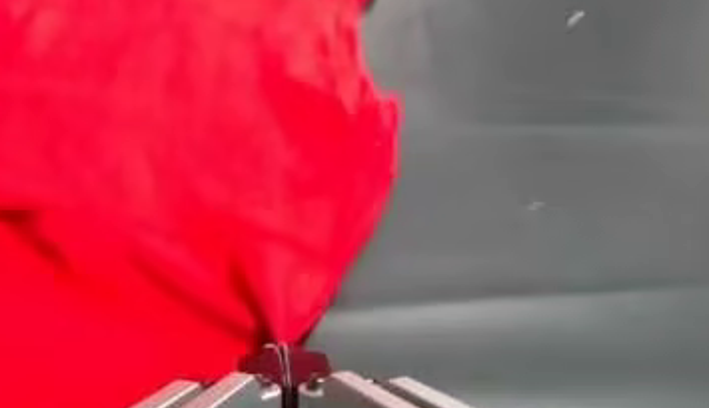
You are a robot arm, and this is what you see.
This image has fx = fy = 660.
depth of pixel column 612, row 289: 305 millimetres
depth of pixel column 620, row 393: 264 millimetres
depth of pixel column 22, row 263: 246 millimetres
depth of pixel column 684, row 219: 348 millimetres
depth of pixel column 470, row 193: 336 millimetres
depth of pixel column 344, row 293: 275 millimetres
